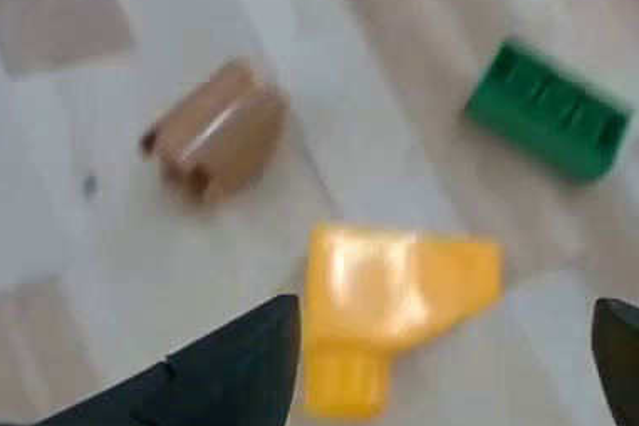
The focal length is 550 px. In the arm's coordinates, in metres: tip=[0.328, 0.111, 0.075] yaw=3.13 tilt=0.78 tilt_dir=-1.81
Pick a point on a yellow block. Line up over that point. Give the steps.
Yellow block: pixel (389, 316)
Where the gripper would land: (388, 362)
Offset right in the picture ≈ 0.000 m
Offset up in the picture ≈ 0.013 m
Picture right, in the arm's axes = (cos(yaw), sin(yaw)) = (cos(3.13), sin(3.13)) = (-1.000, 0.012)
Picture up, in the arm's axes = (-sin(yaw), cos(yaw)) = (-0.012, -1.000)
Move = offset right · picture right + offset up · picture up = 0.000 · (-1.000, 0.012) + 0.013 · (-0.012, -1.000) = (0.000, -0.013) m
Target = tip + move = (0.328, 0.111) + (0.000, -0.013) = (0.328, 0.098) m
Distance to move = √(0.000² + (-0.013)²) = 0.013 m
Lined up already (within 0.02 m)? 0.013 < 0.02, so yes
